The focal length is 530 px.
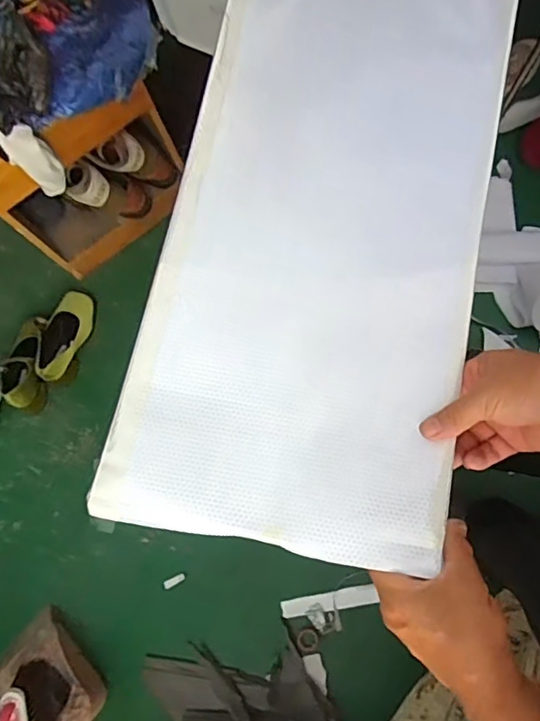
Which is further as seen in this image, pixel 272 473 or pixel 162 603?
pixel 162 603

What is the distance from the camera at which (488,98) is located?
529 millimetres

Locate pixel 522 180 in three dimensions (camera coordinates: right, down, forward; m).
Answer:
(0.720, -0.507, 1.442)

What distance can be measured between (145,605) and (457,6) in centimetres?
130.5

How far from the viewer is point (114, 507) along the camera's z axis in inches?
17.07

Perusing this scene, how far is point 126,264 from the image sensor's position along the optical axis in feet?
5.059

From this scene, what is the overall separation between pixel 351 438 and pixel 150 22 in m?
0.945

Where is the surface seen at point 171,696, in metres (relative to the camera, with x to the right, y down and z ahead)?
(-0.220, 0.785, 1.236)

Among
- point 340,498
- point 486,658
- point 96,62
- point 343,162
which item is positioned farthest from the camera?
point 96,62

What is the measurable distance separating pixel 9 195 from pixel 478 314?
1094 millimetres

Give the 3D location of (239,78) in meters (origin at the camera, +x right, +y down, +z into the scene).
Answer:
(-0.023, -0.264, 0.532)

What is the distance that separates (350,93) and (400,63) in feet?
0.203

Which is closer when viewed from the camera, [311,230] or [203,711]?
[311,230]

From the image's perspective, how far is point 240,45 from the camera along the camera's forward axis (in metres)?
0.536

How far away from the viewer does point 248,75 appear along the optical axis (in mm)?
534

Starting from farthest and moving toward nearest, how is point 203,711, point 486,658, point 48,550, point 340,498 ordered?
1. point 48,550
2. point 203,711
3. point 340,498
4. point 486,658

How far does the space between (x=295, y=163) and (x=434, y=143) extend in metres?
0.142

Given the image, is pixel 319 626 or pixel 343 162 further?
pixel 319 626

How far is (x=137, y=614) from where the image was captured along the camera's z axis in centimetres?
129.4

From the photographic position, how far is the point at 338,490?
414mm

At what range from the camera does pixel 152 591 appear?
1.304 metres

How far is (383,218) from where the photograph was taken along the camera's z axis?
0.504 m

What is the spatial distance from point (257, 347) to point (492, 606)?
275 mm
